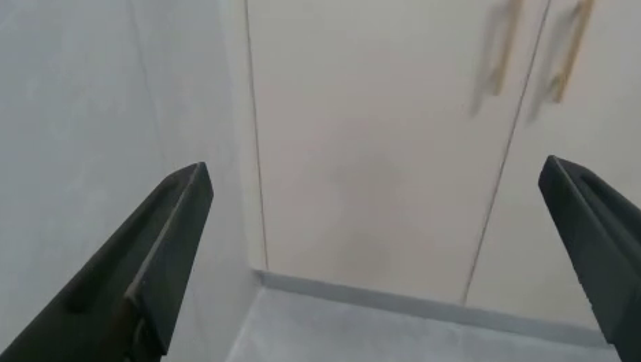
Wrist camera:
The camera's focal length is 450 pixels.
> Order point (496, 126) and point (362, 210) by distance to the camera: which is closest?
Point (496, 126)
> Tell me the distance from the viewpoint to the double cabinet doors at (526, 121). I need it in mm.
594 millimetres
> Going by depth from the camera, is point (510, 117) the nearer one relative to point (359, 316)?
Yes
> Compared with point (303, 0), is point (384, 176) farther from the camera?
Yes
> camera to point (267, 32) distance pls
I need it in mm.
613 millimetres
> Checking: how far is point (303, 0) from the double cabinet doors at (526, 121) in mm?
337 millimetres
